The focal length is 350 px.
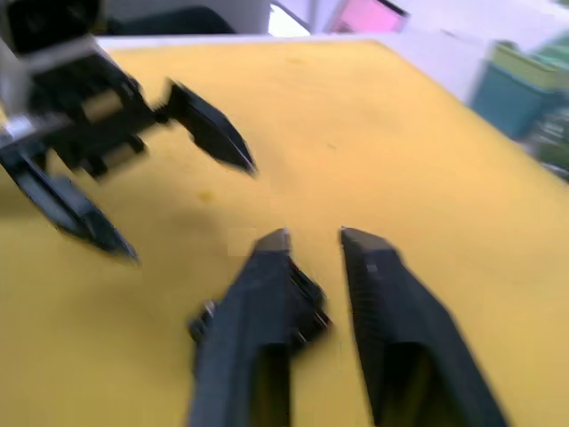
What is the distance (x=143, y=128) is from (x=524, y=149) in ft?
1.229

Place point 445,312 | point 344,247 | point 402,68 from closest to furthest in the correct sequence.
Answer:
point 445,312, point 344,247, point 402,68

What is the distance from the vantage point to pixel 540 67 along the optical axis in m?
0.397

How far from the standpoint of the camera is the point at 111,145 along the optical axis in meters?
0.212

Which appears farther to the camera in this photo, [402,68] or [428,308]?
[402,68]

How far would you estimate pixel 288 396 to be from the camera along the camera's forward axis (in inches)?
2.64

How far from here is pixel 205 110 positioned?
0.665 ft

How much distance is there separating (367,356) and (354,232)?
0.034 metres

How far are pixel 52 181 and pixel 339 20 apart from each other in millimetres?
1118

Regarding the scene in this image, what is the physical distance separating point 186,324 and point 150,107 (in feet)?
0.446

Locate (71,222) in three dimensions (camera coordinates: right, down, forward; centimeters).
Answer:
(-9.3, 0.5, 15.1)

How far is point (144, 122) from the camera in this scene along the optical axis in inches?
8.70

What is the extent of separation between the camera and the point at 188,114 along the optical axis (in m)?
0.213

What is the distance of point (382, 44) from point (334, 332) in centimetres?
52.8

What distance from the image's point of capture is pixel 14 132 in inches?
6.70

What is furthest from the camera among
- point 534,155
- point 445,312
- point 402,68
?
point 402,68

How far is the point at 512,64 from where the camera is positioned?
393 millimetres

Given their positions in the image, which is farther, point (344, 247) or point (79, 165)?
point (79, 165)

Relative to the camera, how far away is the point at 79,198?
152mm

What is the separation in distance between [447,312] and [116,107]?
7.96 inches

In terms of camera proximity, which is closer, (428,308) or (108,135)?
(428,308)

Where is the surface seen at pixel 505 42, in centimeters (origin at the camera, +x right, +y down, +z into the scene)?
(28.0, -21.6, 44.0)

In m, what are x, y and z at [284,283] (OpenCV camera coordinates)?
(0.000, 0.015, 0.073)
